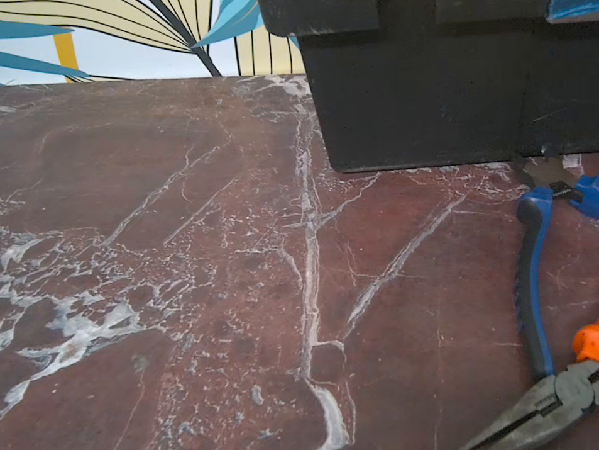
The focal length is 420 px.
How much distance separates the camera from the toolbox located at (533, 53)? Reply in plain English.
=> The toolbox located at (533, 53) appears at a camera distance of 8.4 in.
From this vantage point, how far off is pixel (188, 433)? Reply in plain English.
=> The distance from the camera to pixel (188, 433) is 8.4 in.
What's the depth of pixel (591, 262) in this frame? Reply in plain English.
=> The image puts pixel (591, 262) at a depth of 8.1 in.
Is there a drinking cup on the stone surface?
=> No, there isn't one.
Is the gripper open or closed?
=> No gripper can be clearly seen in the photo, so it isn't possible to tell.
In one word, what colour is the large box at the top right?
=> Black
